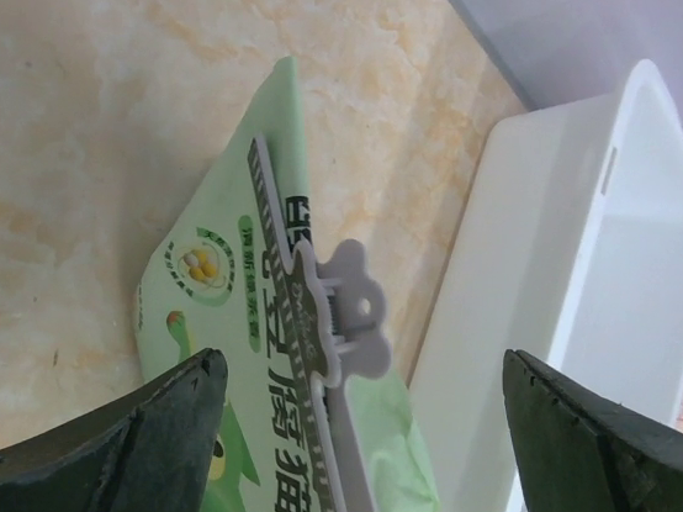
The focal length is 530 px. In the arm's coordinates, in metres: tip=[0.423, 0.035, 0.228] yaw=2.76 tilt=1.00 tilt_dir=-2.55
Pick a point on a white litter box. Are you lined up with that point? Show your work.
White litter box: pixel (583, 256)
Where the gripper would land if lowered vertically: (310, 348)
Gap right in the picture ≈ 0.270 m
Gap up in the picture ≈ 0.023 m
Picture right, in the arm's axes = (cos(yaw), sin(yaw)) = (cos(2.76), sin(2.76)) = (-0.928, 0.372)
Picture up, in the arm's axes = (-sin(yaw), cos(yaw)) = (-0.372, -0.928)
Move = gap right × picture right + gap up × picture up = 0.270 × (-0.928, 0.372) + 0.023 × (-0.372, -0.928) = (-0.259, 0.079) m
New position = tip + move = (0.423, 0.035) + (-0.259, 0.079) = (0.164, 0.114) m
Distance to move = √((-0.259)² + 0.079²) = 0.271 m
Lined up (within 0.02 m)? 0.271 ≥ 0.02, so no
